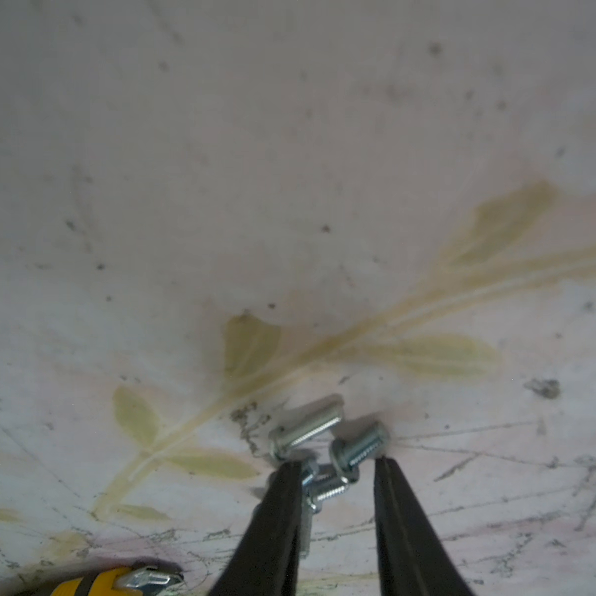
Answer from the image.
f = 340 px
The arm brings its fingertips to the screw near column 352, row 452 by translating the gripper 0.4cm right, 0.9cm up and 0.2cm forward.
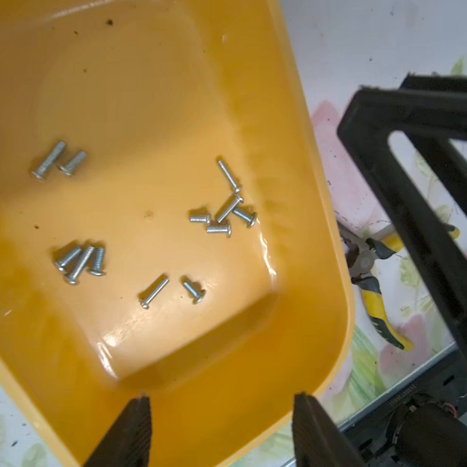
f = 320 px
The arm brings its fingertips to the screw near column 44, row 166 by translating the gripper 9.3cm left, 4.2cm up and 10.4cm forward.
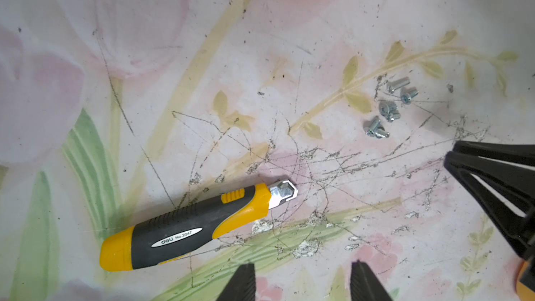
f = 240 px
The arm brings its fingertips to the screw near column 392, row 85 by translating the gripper 8.3cm right, 2.9cm up and 16.2cm forward.
